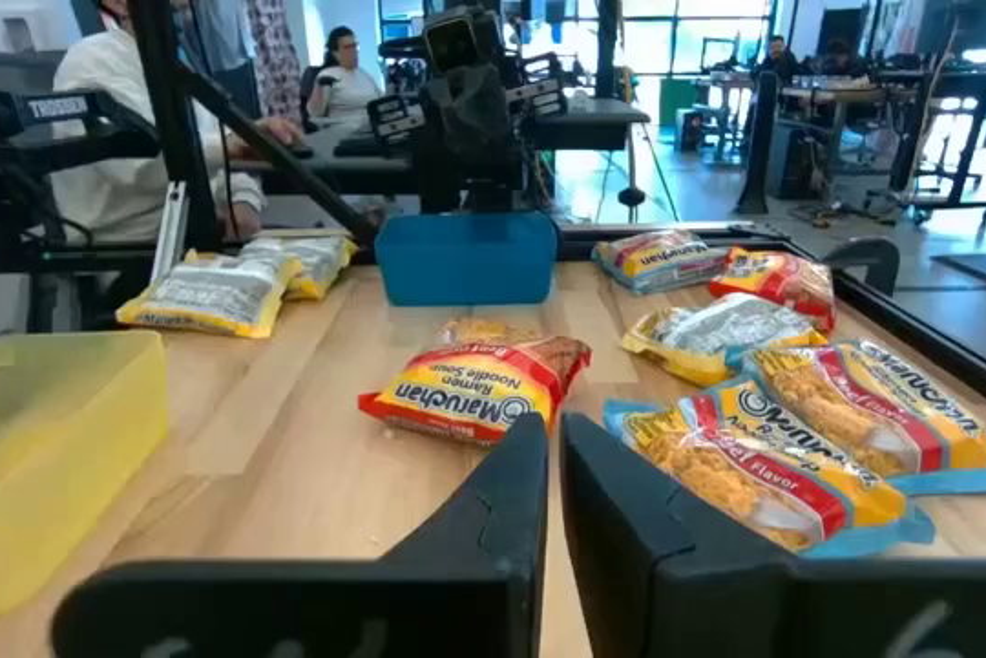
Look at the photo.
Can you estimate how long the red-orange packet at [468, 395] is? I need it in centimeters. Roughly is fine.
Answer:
14cm
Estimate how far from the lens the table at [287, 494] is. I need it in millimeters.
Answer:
348mm
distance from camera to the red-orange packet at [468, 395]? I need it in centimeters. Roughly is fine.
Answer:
38cm
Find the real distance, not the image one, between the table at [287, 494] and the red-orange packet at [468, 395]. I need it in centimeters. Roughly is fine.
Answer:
12cm
